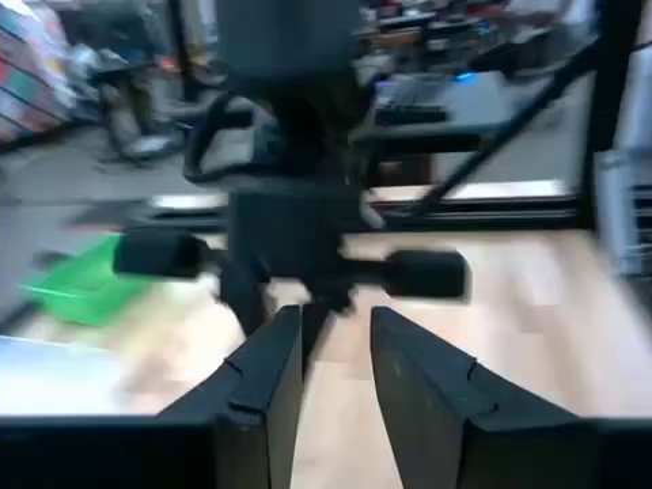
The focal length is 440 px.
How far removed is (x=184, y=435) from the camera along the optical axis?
0.111 ft

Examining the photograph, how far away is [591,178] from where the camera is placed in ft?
1.85

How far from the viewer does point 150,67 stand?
416.3cm

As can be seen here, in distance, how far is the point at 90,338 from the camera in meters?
0.52

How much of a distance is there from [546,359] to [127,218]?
3.27m

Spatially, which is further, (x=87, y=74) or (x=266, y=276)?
(x=87, y=74)

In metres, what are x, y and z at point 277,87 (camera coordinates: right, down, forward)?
(-0.019, -0.060, 0.167)

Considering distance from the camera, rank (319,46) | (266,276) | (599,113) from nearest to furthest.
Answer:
1. (319,46)
2. (266,276)
3. (599,113)

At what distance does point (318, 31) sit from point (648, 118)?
11.302 feet

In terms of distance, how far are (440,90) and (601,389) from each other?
895 millimetres

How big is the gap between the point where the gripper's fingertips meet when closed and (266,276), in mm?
110

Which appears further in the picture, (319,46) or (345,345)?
(345,345)

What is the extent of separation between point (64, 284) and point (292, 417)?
611mm

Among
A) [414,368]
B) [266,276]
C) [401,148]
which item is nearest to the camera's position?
[414,368]

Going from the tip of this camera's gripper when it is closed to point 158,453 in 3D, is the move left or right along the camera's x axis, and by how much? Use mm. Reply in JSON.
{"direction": "left", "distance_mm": 16}

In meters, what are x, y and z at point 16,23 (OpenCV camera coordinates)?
(-3.462, -2.474, 4.682)

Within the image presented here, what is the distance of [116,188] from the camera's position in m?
3.84

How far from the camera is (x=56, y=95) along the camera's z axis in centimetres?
516.7

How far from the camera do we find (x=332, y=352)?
1.476ft

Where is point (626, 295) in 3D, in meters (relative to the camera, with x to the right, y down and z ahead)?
(0.315, 0.054, 0.479)

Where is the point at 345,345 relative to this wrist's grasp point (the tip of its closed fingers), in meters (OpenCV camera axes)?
(0.017, 0.085, 0.347)

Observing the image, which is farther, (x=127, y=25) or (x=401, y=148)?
(x=127, y=25)

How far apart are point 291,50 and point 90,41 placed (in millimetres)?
4565

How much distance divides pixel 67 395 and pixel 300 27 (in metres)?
0.44

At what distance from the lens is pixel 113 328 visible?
0.53 metres

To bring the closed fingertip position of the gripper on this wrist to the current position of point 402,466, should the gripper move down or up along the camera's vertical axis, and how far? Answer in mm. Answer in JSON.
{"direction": "down", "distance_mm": 22}

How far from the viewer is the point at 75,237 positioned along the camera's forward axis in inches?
118.21
